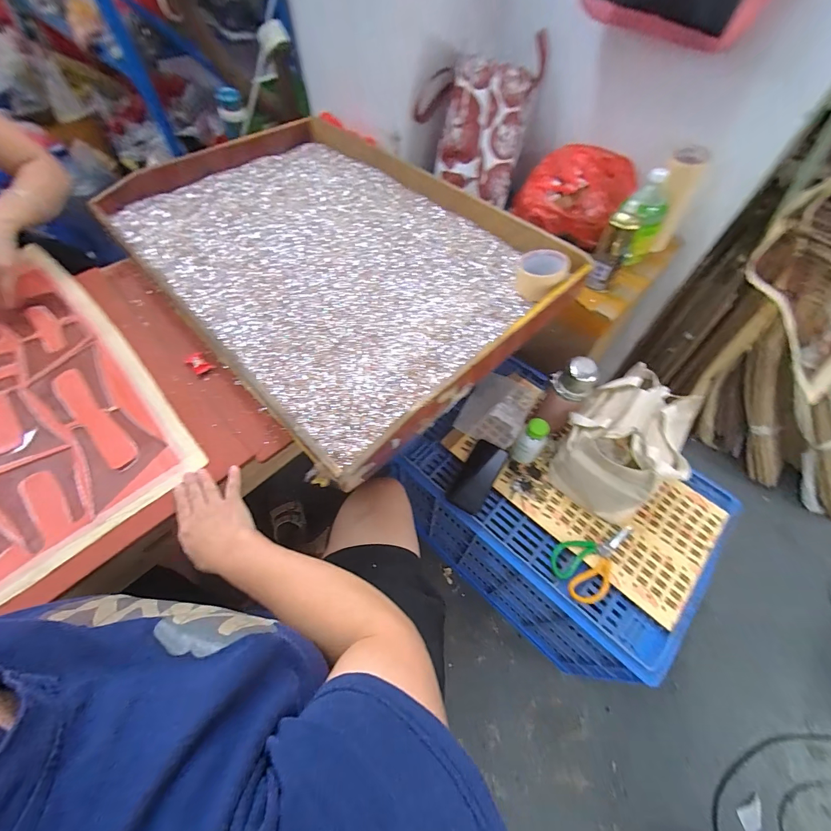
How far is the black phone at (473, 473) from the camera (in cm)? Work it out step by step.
Edges: (494, 445), (459, 508)
Physical span across the view ≈ 16.6 cm
Span in the image = √((494 - 459)² + (508 - 445)²) = 72 px
Focal length ≈ 360 px
Distance = focal length · physical span / span in the image = 360 · 16.6 / 72 = 83.0 cm
